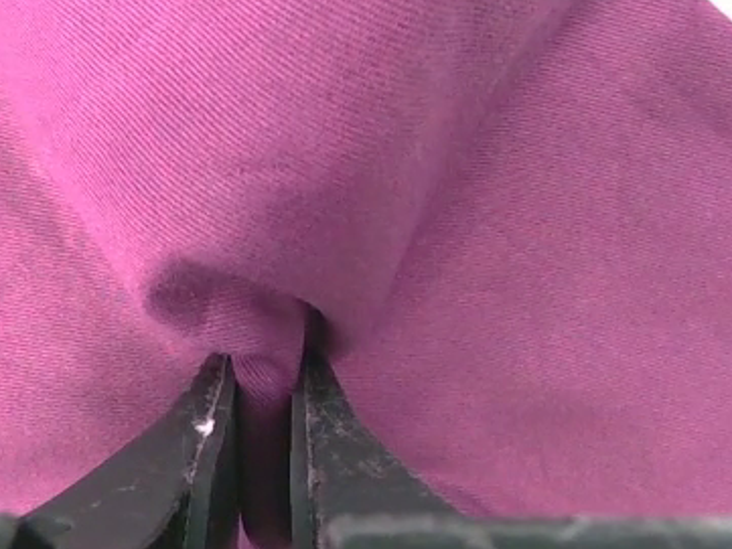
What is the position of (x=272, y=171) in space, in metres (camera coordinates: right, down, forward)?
(-0.013, -0.014, 0.107)

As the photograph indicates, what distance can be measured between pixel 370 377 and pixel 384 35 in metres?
0.064

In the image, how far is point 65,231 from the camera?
130 mm

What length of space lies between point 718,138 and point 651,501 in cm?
6.9

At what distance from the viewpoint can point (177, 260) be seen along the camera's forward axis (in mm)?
112

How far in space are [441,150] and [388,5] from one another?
28 mm

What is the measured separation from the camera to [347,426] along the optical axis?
10.6cm

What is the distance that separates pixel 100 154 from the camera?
0.374 feet

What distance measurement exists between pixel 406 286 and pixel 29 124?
0.067 meters

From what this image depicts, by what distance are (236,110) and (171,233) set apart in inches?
0.80

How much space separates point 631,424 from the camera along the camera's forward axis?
0.148 metres

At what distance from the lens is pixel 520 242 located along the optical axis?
136 millimetres

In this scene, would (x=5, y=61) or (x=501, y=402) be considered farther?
(x=501, y=402)

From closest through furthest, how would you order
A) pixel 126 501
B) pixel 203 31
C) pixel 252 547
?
pixel 126 501 < pixel 203 31 < pixel 252 547

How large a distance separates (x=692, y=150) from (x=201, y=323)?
86mm

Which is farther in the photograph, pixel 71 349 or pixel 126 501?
pixel 71 349

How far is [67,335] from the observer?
0.132m

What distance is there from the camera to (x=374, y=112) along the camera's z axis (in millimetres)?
106

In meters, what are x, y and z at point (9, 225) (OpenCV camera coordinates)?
(-0.060, -0.008, 0.129)

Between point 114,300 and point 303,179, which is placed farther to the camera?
point 114,300

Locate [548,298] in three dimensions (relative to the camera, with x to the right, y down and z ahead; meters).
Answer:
(0.031, 0.004, 0.140)

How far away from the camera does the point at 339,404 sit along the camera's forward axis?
0.114 metres

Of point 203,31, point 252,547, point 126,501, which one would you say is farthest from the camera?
point 252,547
